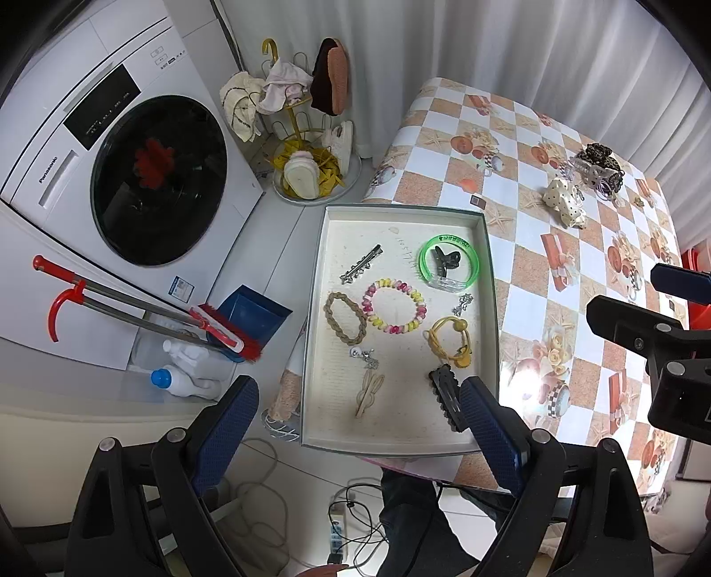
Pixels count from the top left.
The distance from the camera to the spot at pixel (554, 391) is 11.1 in.
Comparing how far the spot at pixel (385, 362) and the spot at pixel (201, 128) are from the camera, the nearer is the spot at pixel (385, 362).
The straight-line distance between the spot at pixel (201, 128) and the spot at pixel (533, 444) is 36.9 in.
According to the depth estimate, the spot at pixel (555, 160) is 15.6 in from the camera.
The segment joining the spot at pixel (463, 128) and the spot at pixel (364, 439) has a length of 21.5 in.
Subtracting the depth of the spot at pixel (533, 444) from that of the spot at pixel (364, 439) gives 8.8 in.
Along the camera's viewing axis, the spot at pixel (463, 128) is 16.6 in out.
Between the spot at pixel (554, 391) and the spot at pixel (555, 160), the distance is 17.7 in.
